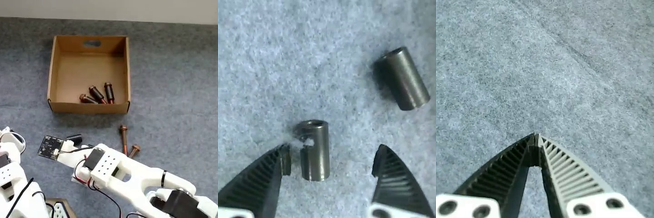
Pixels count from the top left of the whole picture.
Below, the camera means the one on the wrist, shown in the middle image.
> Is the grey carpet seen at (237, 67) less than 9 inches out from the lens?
yes
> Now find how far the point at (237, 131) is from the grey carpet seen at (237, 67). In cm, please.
4.0 centimeters
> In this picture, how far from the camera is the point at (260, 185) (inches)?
3.5 inches
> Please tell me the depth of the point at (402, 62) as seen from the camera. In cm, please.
12.0 centimeters
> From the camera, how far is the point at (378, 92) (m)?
0.134 meters
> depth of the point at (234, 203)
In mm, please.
79 millimeters
